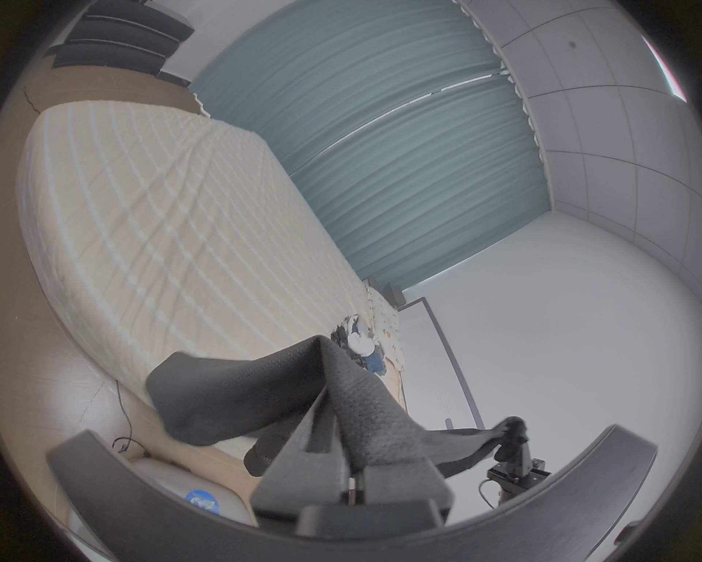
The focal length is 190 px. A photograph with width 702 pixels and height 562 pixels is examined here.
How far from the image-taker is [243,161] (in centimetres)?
77.9

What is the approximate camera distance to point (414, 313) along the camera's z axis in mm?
1764

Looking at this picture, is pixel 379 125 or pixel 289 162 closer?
pixel 379 125

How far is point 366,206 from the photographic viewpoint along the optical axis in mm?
1743

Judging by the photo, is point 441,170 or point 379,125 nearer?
point 379,125

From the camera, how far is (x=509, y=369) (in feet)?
2.96

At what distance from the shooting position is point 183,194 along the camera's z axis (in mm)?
391

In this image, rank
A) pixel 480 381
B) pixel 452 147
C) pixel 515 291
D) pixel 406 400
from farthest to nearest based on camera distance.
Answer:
pixel 452 147
pixel 515 291
pixel 406 400
pixel 480 381

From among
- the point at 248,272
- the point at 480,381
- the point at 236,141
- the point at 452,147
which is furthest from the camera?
the point at 452,147

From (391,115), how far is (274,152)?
111.0cm

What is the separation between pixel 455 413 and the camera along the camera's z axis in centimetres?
89.9

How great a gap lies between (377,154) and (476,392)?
6.485ft

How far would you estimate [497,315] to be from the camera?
124.2 cm

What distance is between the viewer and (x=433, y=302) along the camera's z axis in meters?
1.77

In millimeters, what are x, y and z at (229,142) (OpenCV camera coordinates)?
(-600, -686, 710)

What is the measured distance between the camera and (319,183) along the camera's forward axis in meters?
1.64

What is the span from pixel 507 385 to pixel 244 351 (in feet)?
4.44

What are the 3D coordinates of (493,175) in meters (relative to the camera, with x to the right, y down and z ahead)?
(1.473, -1.087, 1.501)

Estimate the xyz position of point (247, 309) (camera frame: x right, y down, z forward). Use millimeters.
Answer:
(-276, 76, 471)

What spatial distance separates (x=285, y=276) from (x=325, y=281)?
0.34m

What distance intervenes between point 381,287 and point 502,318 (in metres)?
1.30

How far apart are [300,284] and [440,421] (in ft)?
3.71

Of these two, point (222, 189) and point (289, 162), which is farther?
point (289, 162)
